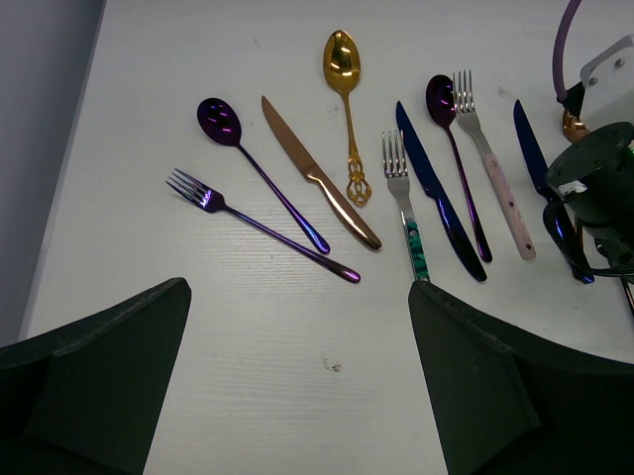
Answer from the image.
From the camera's view, does putting your hand on the right side of the dark blue knife at x=436, y=192 and pushing move the dark blue knife at x=436, y=192 toward the purple spoon at x=220, y=121? Return JSON. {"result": "yes"}
If someone at the camera is told to take the rightmost of the two, which do they pick, the dark blue knife at x=436, y=192 or the purple spoon at x=220, y=121? Return JSON. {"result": "the dark blue knife"}
If the teal-handled fork at x=401, y=192 were pushed farther away from the gripper in the camera view, which side of the gripper would it end up on, right or left? Return JSON. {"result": "right"}
If a reach ended at the teal-handled fork at x=401, y=192 instead of the purple fork at x=203, y=196, which way must the arm go to fix it, right or left? Return JSON. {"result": "left"}
Which has fewer pixel columns between it and the image's left edge: the gold spoon at x=342, y=64 or the purple fork at x=203, y=196? Return JSON. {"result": "the purple fork"}
After swapping the gold spoon at x=342, y=64 with the pink-handled fork at x=490, y=168, is the gold spoon at x=342, y=64 on the right or left side of the pink-handled fork at x=490, y=168, as seen by the camera? Return JSON. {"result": "right"}
